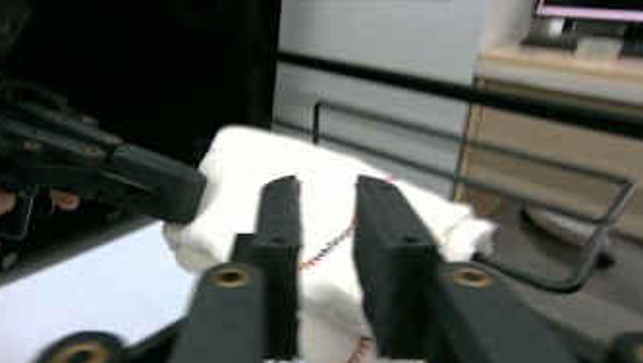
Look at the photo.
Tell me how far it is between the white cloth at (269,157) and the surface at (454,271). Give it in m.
0.139 m
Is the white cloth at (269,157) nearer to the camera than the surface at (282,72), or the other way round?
the white cloth at (269,157)
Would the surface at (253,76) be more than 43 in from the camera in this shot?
yes
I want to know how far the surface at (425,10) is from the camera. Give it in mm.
1322 mm
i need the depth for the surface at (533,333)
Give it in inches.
2.3 in
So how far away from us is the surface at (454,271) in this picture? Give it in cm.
7.2 cm
